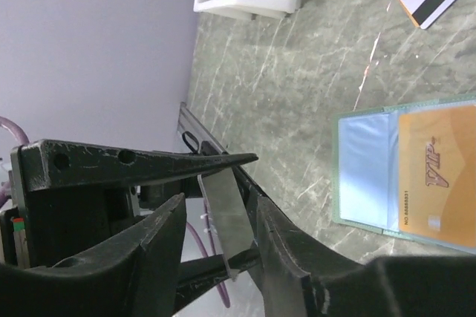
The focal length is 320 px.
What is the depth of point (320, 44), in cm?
33.8
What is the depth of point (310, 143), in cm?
35.4
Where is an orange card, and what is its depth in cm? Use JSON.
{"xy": [439, 131], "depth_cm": 20.7}
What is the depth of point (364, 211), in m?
0.28
